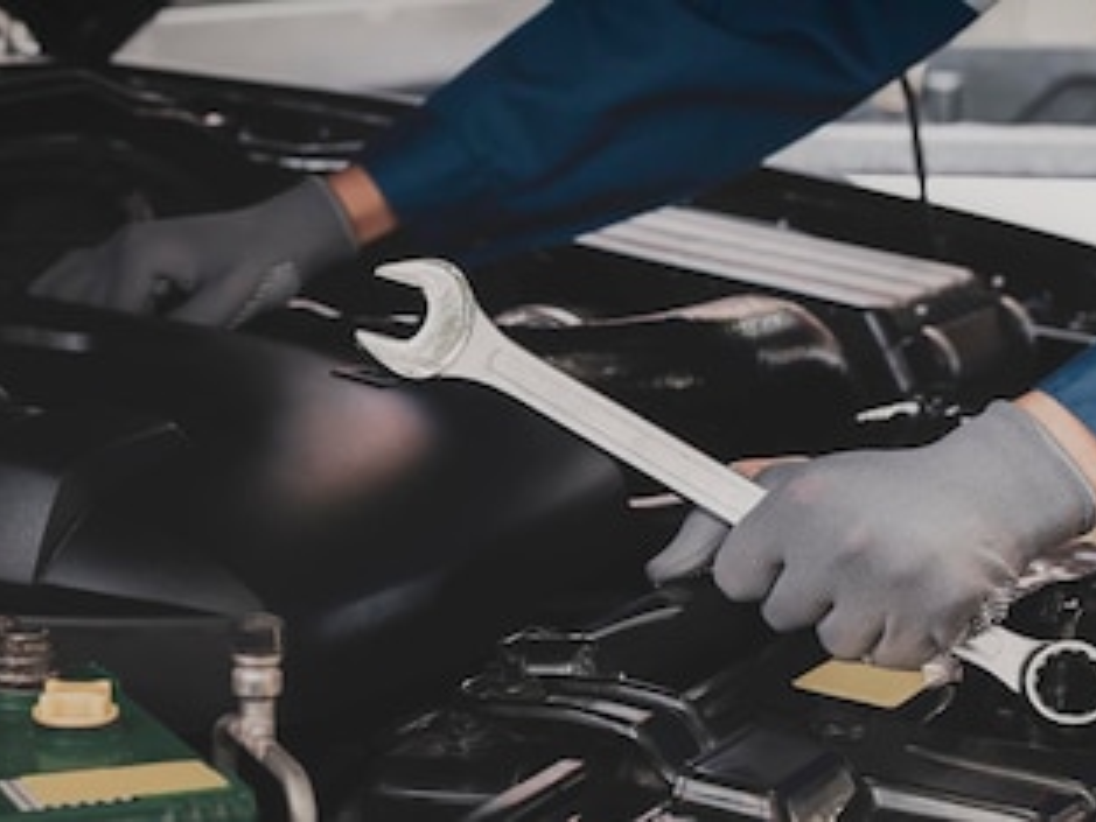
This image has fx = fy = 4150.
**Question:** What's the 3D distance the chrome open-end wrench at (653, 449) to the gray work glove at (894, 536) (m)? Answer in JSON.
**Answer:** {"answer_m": 0.11}

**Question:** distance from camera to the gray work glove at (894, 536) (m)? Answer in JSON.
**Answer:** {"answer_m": 1.68}

